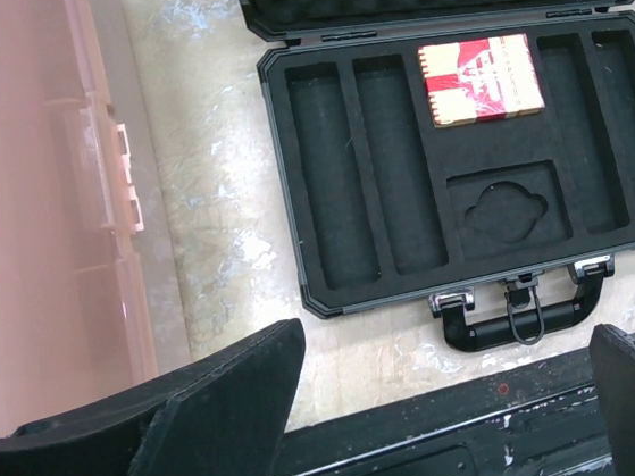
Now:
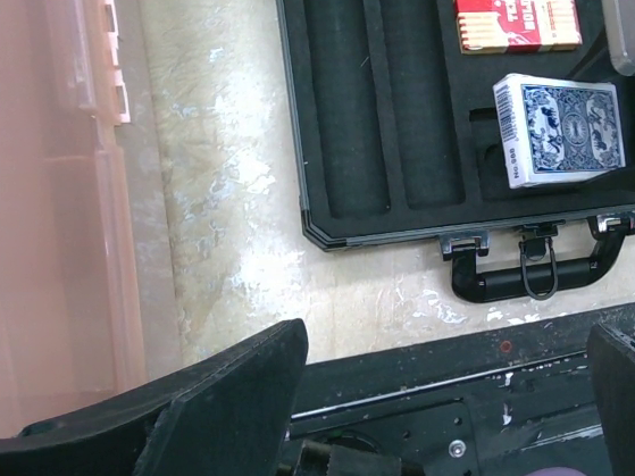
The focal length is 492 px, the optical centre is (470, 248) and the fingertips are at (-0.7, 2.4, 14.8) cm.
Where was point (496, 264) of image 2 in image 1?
[484, 315]
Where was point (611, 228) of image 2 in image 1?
[589, 273]
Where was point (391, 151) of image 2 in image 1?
[377, 223]
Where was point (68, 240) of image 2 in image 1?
[97, 337]
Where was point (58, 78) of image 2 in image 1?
[83, 208]
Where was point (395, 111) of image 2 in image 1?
[379, 186]
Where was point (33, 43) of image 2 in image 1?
[61, 177]
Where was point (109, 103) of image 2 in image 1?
[125, 216]
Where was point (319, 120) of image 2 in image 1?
[311, 201]
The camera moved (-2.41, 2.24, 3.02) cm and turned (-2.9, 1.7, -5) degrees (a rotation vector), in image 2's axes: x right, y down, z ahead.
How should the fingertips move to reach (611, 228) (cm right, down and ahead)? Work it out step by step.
Same point in image 1: (589, 273)
Lens distortion: small
With the camera's turn undone = (589, 273) rotated by (2.9, -1.7, 5) degrees = (572, 258)
Parallax in x = 572 - 611 = -39 px
Pixels from centre = 572 - 470 = 102 px
Depth = (focal length * move right - pixels from centre * move ahead) / parallax = (492 * (-2.41) - 102 * 3.02) / (-39) = (-1185.72 - 308.04) / (-39) = -1493.76 / (-39) = 38.3 cm
Right of the camera = (x - centre x) * depth / focal length = (611 - 470) * 38.3 / 492 = 11.0 cm
Down from the camera = (y - centre y) * depth / focal length = (228 - 248) * 38.3 / 492 = -1.6 cm
Offset = (right, down, depth) - fingertips = (11.0, -1.6, 38.3) - (-0.7, 2.4, 14.8) = (11.7, -4.0, 23.5) cm
Between the fingers? no
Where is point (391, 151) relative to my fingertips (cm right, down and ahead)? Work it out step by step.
Same point in image 1: (377, 223)
Lens distortion: small
With the camera's turn undone = (377, 223) rotated by (2.9, -1.7, 5) degrees = (365, 189)
Parallax in y = 189 - 151 = 38 px
Pixels from centre = 189 - 248 = -59 px
Depth = (focal length * move down - pixels from centre * move ahead) / parallax = (492 * 2.24 - (-59) * 3.02) / 38 = (1102.08 - (-178.18)) / 38 = 1280.26 / 38 = 33.7 cm
Right of the camera = (x - centre x) * depth / focal length = (391 - 470) * 33.7 / 492 = -5.4 cm
Down from the camera = (y - centre y) * depth / focal length = (151 - 248) * 33.7 / 492 = -6.6 cm
Offset = (right, down, depth) - fingertips = (-5.4, -6.6, 33.7) - (-0.7, 2.4, 14.8) = (-4.7, -9.0, 18.9) cm
Between the fingers? no
